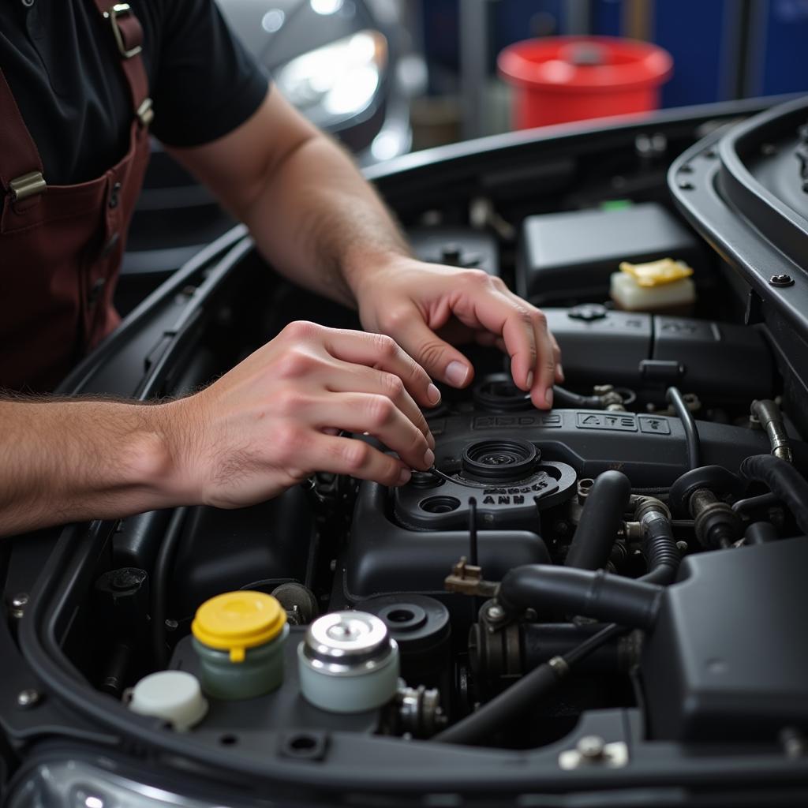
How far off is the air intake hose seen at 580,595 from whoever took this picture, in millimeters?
Approx. 1044 mm
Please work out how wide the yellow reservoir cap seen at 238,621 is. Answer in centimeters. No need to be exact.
Approx. 6 cm
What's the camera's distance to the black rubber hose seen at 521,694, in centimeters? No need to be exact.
Approx. 104 cm
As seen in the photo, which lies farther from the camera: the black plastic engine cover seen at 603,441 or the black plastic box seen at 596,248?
The black plastic box
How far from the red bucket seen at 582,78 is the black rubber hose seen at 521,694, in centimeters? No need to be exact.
Approx. 236 cm
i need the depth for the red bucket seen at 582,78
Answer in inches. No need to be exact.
Approx. 127 in
